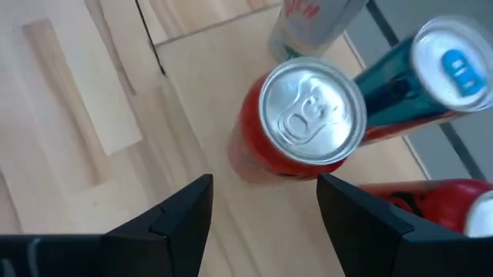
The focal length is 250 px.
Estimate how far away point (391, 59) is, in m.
0.139
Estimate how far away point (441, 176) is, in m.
1.250
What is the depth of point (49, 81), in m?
0.269
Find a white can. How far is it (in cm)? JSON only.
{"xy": [313, 20], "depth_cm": 18.8}
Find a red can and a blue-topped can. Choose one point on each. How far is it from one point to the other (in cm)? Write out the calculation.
Red can: at (298, 131), depth: about 11.7 cm
Blue-topped can: at (427, 85), depth: about 12.2 cm
Gap in the image plane: about 6.9 cm
Depth gap = 12.2 - 11.7 = 0.5 cm
Straight-line distance = sqrt(gap in the image plane^2 + depth gap^2) = sqrt(6.9^2 + 0.5^2) = 6.9 cm
